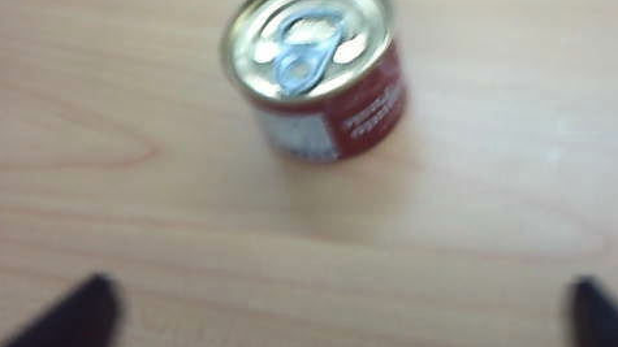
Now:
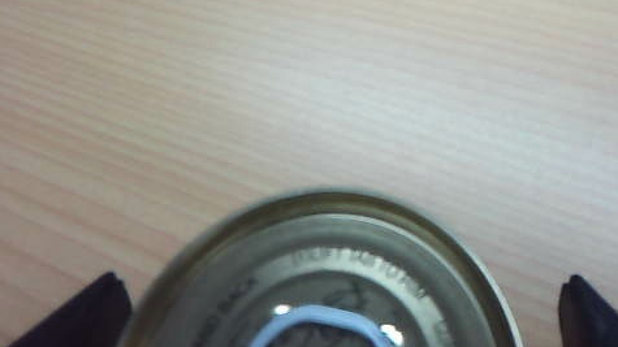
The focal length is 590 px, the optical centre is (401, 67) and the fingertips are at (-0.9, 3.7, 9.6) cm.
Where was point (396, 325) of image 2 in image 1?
[344, 10]
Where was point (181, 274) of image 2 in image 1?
out of view
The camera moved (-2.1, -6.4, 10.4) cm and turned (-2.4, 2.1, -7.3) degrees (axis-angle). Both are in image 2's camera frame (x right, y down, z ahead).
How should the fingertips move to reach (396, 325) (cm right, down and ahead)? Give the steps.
In image 1: (344, 10)
Lens distortion: small
Corrected for the turn = (344, 10) rotated by (2.4, -2.1, 7.3) degrees = (331, -24)
Parallax in y = -24 - 325 = -349 px
Pixels from centre = -24 - 67 = -91 px
Depth = (focal length × move down - pixels from centre × move ahead) / parallax = (590 × (-6.4) - (-91) × 10.4) / (-349) = (-3776 - (-946.4)) / (-349) = -2829.6 / (-349) = 8.1 cm
Right of the camera = (x - centre x) × depth / focal length = (396 - 401) × 8.1 / 590 = -0.1 cm
Down from the camera = (y - centre y) × depth / focal length = (325 - 67) × 8.1 / 590 = 3.5 cm
From the fingertips = (right, down, depth) - fingertips = (-0.1, 3.5, 8.1) - (-0.9, 3.7, 9.6) = (0.8, -0.2, -1.5) cm
If I closed now, would that point be between the fingertips? yes
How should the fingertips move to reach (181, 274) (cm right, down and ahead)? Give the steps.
In image 1: out of view, so can't triangulate
Estimated depth ≈ 8.6 cm
Right of the camera = (x - centre x) × depth / focal length = (181 - 401) × 8.6 / 590 = -3.2 cm
Down from the camera = (y - centre y) × depth / focal length = (274 - 67) × 8.6 / 590 = 3.0 cm
From the fingertips = (right, down, depth) - fingertips = (-3.2, 3.0, 8.6) - (-0.9, 3.7, 9.6) = (-2.3, -0.7, -1.0) cm
If I closed now, would that point be between the fingertips? maybe
